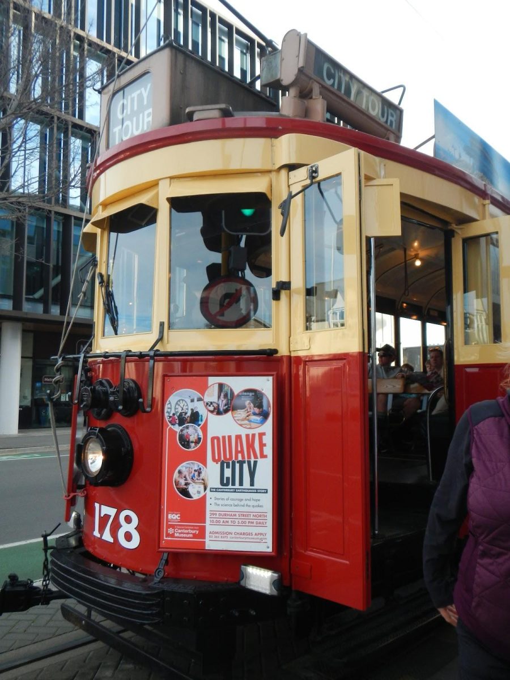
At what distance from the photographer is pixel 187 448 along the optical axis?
2988mm

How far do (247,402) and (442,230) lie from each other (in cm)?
213

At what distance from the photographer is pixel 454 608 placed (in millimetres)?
1942

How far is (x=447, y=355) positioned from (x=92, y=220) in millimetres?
2682

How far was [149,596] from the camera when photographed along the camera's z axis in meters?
2.74

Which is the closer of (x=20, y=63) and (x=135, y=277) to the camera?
(x=135, y=277)

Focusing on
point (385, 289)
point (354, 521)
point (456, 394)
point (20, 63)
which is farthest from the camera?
point (20, 63)

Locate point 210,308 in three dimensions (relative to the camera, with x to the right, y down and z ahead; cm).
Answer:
(-25, -18, 323)

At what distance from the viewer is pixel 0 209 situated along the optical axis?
1795 centimetres

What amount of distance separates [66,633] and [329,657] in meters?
1.98

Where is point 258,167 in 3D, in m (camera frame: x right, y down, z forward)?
(0.02, -0.95, 3.15)

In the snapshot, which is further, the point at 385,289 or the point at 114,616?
the point at 385,289

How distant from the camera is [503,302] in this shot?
3.94 metres

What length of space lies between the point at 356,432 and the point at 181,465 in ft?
3.05

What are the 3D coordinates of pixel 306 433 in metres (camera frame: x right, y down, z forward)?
(0.26, 0.48, 2.94)

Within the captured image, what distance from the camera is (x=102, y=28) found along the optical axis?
69.5ft

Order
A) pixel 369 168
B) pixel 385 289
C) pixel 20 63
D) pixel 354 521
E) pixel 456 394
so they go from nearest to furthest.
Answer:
1. pixel 354 521
2. pixel 369 168
3. pixel 456 394
4. pixel 385 289
5. pixel 20 63

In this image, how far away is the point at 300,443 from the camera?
2963mm

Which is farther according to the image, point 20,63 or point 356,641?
point 20,63

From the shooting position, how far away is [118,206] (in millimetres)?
3613

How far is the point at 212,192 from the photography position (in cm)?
318

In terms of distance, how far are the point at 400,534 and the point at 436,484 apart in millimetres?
933

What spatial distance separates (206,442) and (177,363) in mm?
454
